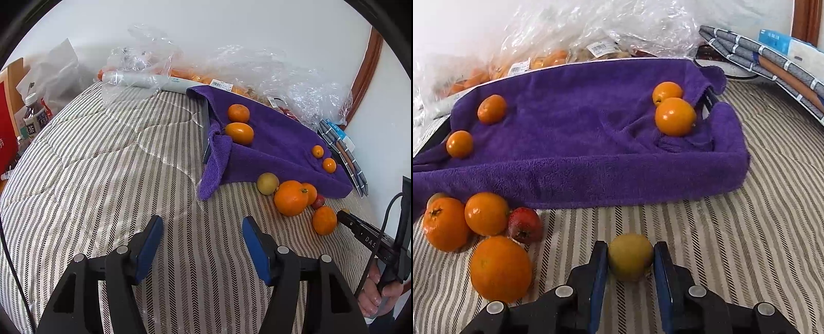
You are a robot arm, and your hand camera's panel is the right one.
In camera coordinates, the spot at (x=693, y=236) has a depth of 132 mm.
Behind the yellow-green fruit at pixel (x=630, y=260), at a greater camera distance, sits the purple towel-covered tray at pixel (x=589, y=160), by 39 mm.
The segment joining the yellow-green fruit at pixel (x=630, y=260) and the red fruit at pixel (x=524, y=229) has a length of 71 mm.
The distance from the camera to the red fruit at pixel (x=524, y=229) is 130 mm.
